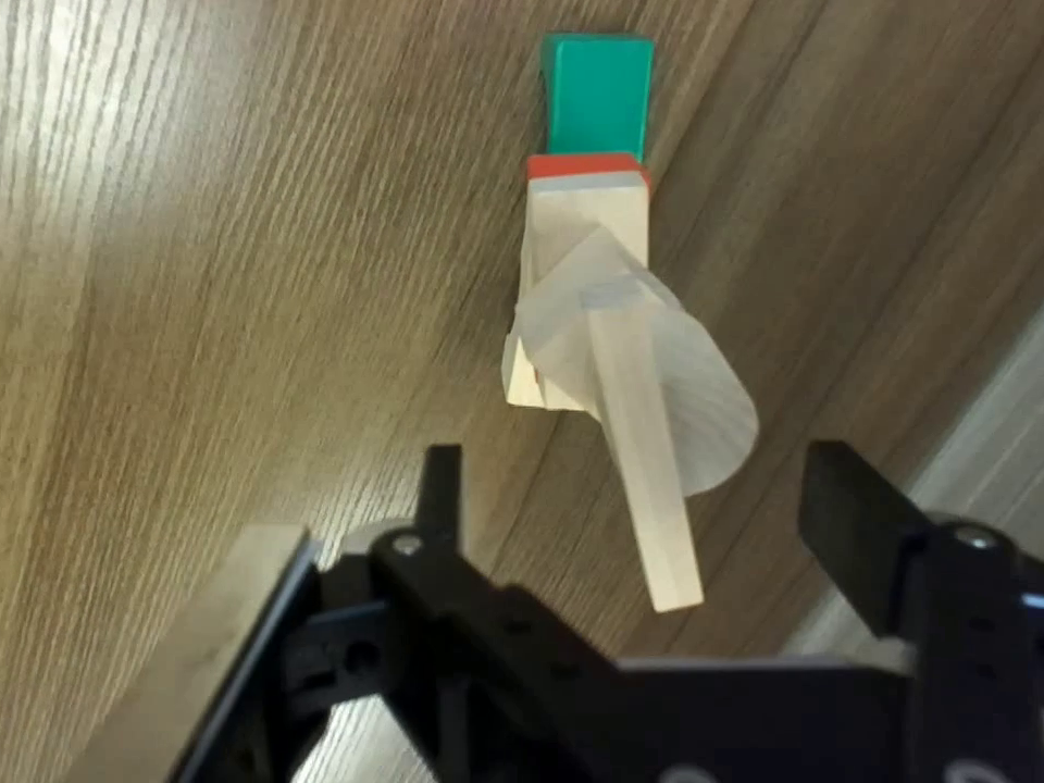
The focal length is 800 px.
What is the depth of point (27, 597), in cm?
34.7
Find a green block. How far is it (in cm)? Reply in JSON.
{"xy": [595, 66], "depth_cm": 23.7}
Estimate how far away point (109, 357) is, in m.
0.297
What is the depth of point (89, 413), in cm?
30.8
